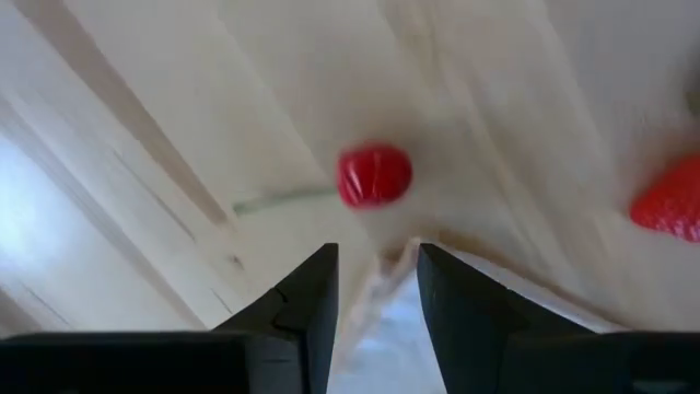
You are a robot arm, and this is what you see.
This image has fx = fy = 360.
Along the viewing direction, how far away is the cherry at 373,174?

12.4 cm

Between the spot at pixel 246,252 and the cherry at 373,174, what's the distance?

6.8 cm

closer one? the spot at pixel 246,252 / the spot at pixel 253,80

the spot at pixel 253,80

The spot at pixel 387,288 — depth?

14.5 cm

Find the depth of the spot at pixel 638,169.

13.0 cm

In this picture, how far from the camera is the spot at pixel 494,139?

13.1 cm

Depth estimate for the spot at pixel 127,201, please.

15.0 cm

How far back from the lens is the spot at pixel 348,137?

13.5 cm

